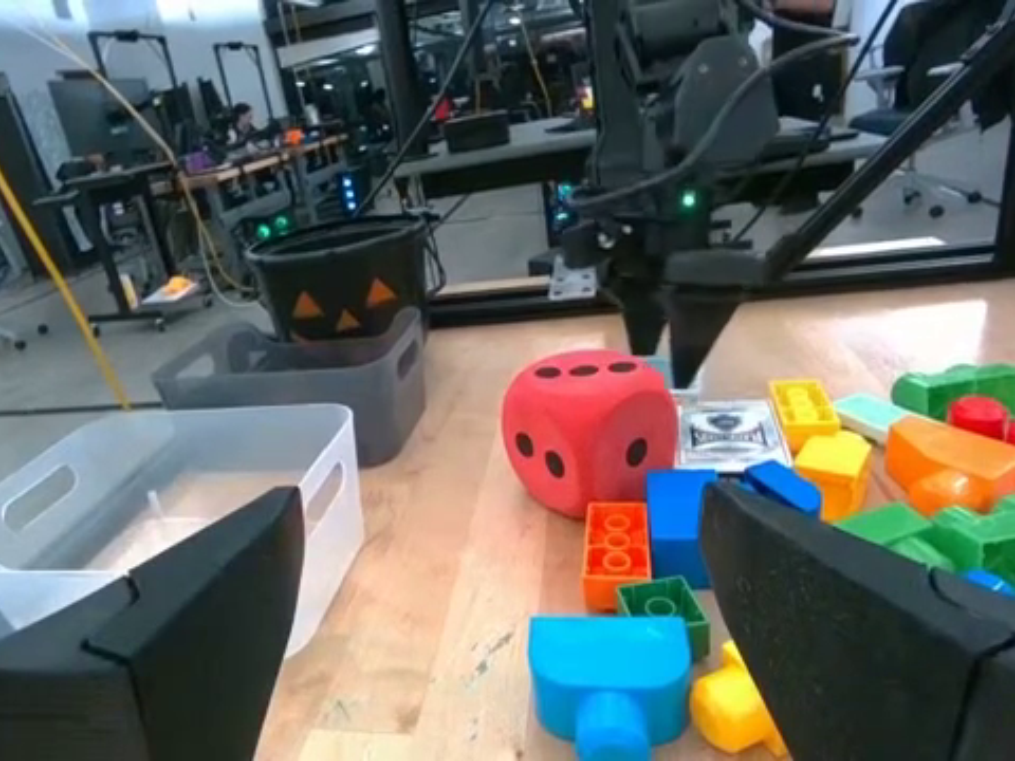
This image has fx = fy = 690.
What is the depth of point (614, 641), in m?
0.275
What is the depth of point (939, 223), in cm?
330.6
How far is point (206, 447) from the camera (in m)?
0.461
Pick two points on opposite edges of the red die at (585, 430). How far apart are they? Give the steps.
True span ≈ 10.0 cm
Opposite edges: (508, 453), (672, 406)
Span in pixels = sqrt((672 - 508)^2 + (453 - 406)^2) = 171 px
